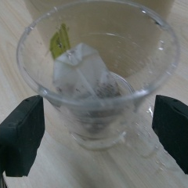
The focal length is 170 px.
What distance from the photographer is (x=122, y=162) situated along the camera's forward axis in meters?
0.140

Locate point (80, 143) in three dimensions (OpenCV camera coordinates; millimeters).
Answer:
(-11, 43, 148)

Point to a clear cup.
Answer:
[95, 74]

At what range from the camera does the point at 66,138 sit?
0.152 m

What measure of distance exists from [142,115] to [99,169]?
0.063 m

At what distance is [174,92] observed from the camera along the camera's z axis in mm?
175

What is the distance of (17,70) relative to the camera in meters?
0.198

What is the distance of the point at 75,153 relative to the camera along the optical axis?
0.474 ft

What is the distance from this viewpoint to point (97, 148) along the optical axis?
147 mm

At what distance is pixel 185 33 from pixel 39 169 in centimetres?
23.0

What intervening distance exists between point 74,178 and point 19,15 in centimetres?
24.9

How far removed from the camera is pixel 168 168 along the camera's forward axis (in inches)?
5.41

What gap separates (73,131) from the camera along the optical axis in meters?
0.144

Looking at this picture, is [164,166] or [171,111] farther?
[164,166]

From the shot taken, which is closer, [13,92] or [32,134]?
[32,134]

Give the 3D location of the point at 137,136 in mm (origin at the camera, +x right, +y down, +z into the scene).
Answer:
(38, 37, 152)

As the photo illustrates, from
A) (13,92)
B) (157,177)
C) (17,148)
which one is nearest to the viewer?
(17,148)

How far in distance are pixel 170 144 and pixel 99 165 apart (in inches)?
2.81
